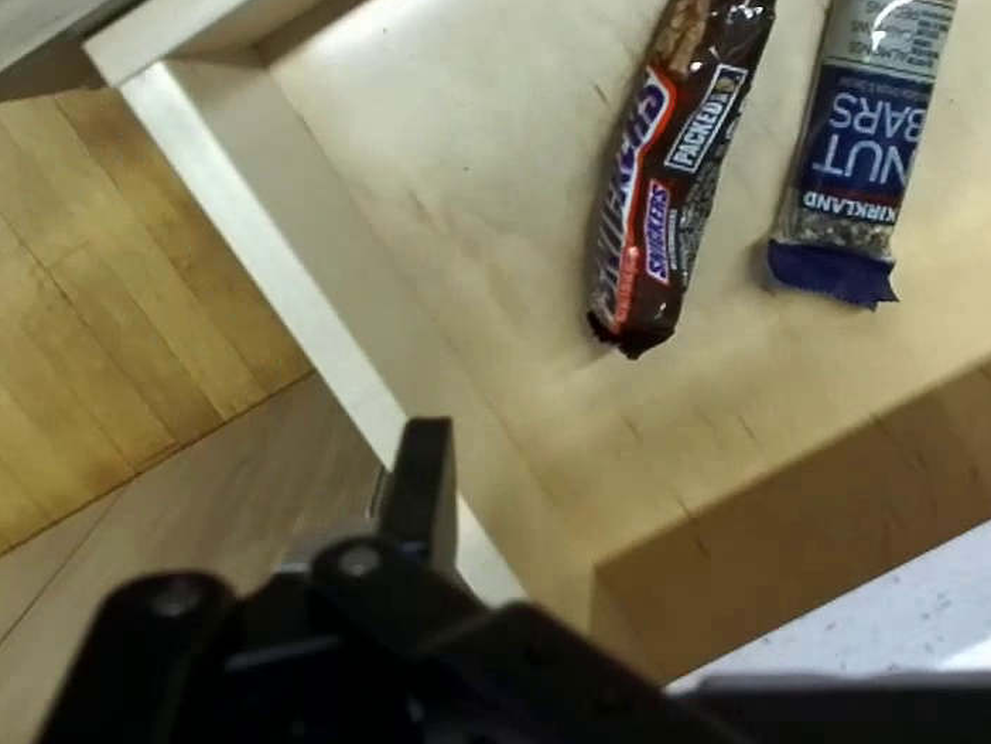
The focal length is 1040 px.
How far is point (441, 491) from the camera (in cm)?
13.4
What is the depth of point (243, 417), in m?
1.04
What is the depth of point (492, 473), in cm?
33.9
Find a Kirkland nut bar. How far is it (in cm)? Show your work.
Position in the image: (822, 246)
Endpoints: (823, 46), (935, 73)
Apparent size = sqrt((935 - 823)**2 + (73 - 46)**2) = 115 px
Actual size ~ 3.4 cm
Depth = focal length * actual size / apparent size = 1040 * 3.4 / 115 = 30.7 cm
